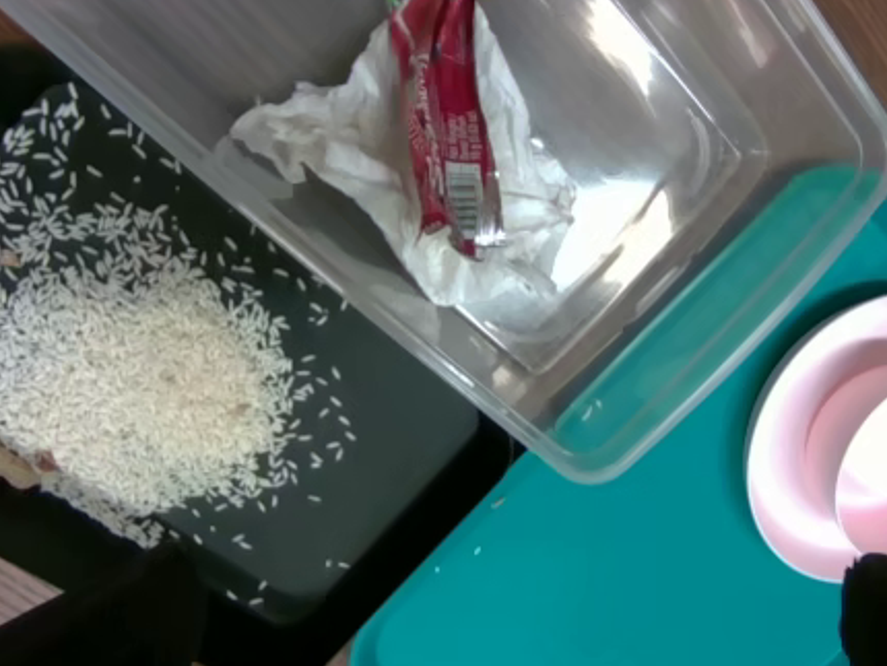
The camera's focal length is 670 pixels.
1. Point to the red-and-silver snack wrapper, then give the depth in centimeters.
(438, 93), 26.9 cm
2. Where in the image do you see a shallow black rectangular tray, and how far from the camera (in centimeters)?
(380, 464), 35.4 cm
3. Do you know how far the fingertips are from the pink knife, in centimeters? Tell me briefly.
I can't spot any pink knife.
